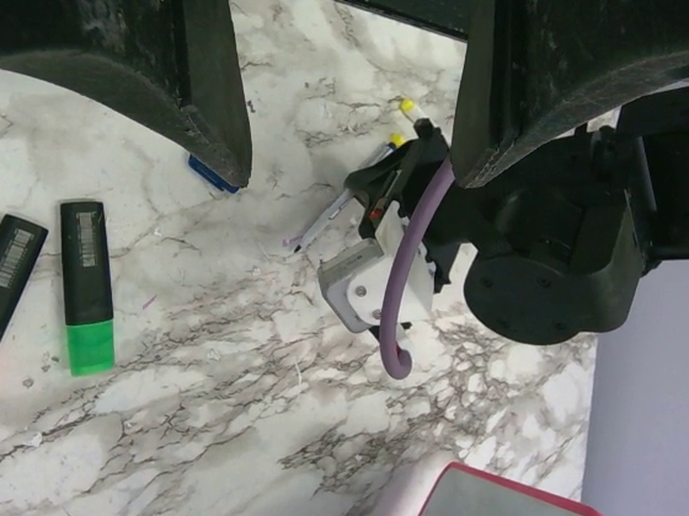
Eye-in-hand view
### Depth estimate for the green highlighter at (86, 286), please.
I'd estimate 315 millimetres.

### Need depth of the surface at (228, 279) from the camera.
391 millimetres, roughly.

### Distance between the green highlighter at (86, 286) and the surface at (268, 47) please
Approximately 210 millimetres.

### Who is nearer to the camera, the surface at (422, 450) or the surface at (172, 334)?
Closer: the surface at (172, 334)

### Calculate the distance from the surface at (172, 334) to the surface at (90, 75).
Roughly 321 millimetres.

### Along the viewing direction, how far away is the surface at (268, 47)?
About 386 millimetres from the camera.

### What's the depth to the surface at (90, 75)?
Roughly 70 millimetres from the viewpoint.

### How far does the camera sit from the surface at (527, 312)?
Close to 255 millimetres.

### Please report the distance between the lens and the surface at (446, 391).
Around 573 millimetres.

